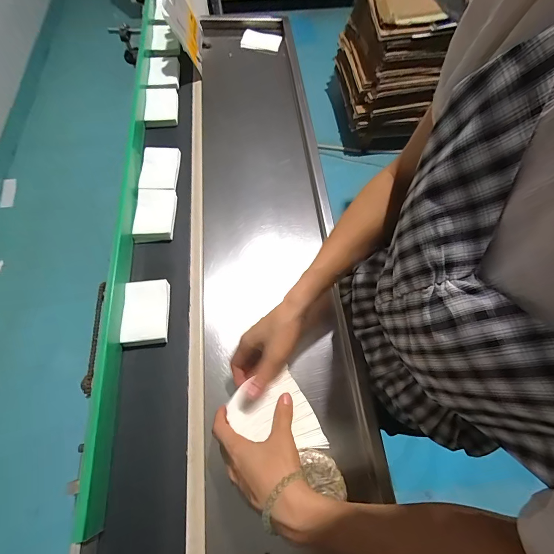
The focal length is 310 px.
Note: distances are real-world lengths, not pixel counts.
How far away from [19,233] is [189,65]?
1739mm

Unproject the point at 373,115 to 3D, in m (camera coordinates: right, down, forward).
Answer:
(0.533, -0.884, 1.720)

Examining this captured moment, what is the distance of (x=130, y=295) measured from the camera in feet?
1.662

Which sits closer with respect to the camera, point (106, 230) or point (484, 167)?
point (484, 167)

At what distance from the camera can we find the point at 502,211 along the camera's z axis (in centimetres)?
20.9

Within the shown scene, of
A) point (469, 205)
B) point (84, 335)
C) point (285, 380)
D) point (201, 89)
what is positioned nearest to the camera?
point (469, 205)

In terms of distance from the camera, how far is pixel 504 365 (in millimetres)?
204

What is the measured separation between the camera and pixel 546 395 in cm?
18.6

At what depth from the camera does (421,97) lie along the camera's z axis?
5.603 ft

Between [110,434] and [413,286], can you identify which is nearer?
[413,286]

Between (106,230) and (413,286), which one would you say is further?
(106,230)

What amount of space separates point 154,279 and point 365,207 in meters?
0.354

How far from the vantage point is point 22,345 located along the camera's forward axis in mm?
1936

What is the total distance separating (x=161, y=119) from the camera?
0.735 metres

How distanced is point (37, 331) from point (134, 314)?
195.6cm

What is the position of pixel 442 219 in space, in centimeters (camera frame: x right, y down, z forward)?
(12.8, -4.4, 24.1)

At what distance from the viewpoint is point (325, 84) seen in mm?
2451

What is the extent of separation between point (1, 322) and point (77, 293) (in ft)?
1.440

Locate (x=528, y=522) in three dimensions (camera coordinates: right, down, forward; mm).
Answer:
(178, 175, 216)

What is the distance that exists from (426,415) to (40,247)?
2.350 metres

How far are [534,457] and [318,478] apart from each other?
204mm

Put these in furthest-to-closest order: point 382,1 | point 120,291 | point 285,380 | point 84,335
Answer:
point 84,335 → point 382,1 → point 120,291 → point 285,380

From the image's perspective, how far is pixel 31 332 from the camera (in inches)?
75.27
